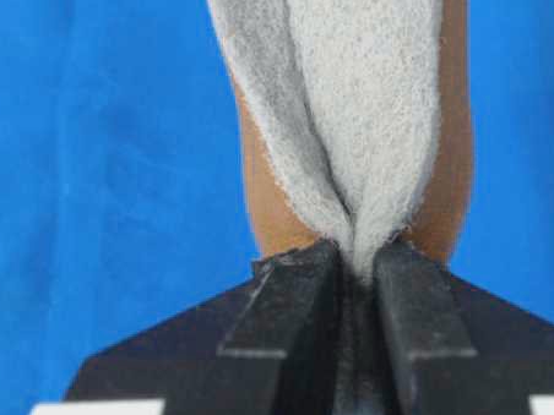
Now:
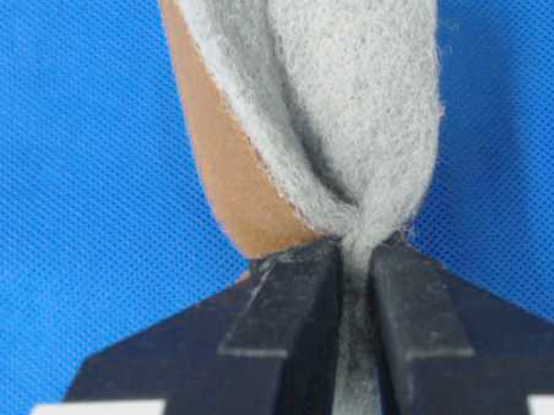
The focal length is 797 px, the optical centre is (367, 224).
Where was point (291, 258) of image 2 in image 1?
on the gripper
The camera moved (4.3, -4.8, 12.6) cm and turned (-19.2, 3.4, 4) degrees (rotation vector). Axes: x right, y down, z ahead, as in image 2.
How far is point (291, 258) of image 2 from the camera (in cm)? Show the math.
Match in image 1: it moves with the camera, so can't triangulate
Estimated depth ≈ 13.0 cm
